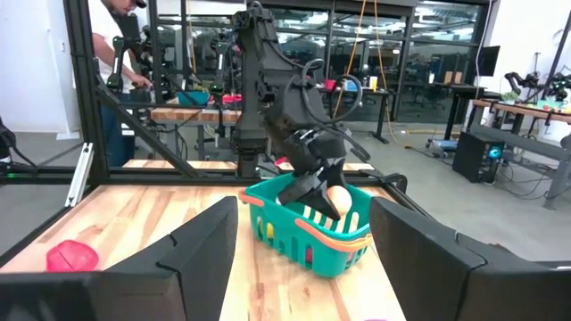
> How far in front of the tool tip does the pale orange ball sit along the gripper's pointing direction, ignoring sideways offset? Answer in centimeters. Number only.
33.7
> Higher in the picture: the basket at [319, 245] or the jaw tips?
the jaw tips
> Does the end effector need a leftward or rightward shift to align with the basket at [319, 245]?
right
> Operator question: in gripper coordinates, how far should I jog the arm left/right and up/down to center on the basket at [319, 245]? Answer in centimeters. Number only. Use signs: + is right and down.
3.8, 20.9
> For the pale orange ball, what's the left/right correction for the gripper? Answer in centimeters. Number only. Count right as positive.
8.0
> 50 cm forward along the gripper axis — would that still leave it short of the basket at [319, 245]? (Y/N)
N
